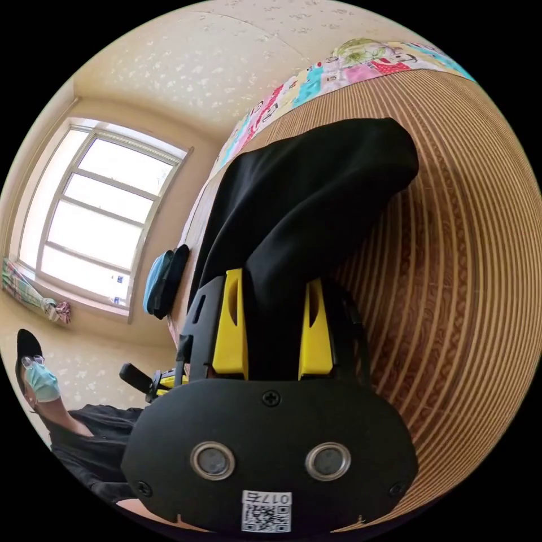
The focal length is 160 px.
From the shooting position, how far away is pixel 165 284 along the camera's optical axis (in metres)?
0.640

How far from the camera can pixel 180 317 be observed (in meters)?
0.542

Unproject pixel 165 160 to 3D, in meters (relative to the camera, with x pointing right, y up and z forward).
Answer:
(-1.212, 1.360, 1.276)

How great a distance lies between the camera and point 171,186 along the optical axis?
50.51 inches

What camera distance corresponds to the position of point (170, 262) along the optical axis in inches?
25.70

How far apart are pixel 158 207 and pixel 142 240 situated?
1.239 ft

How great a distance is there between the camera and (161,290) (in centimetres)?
63.3

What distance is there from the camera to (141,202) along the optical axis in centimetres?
127.5

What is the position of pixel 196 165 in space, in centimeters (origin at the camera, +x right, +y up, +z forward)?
(-80.6, 123.3, 135.9)

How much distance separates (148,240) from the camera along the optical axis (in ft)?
4.221

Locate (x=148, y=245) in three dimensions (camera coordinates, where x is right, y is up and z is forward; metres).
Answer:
(-1.234, 0.327, 1.301)

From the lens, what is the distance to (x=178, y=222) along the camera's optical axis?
55.85 inches

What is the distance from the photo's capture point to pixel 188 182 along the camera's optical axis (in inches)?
53.89

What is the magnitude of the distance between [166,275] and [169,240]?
1.029m
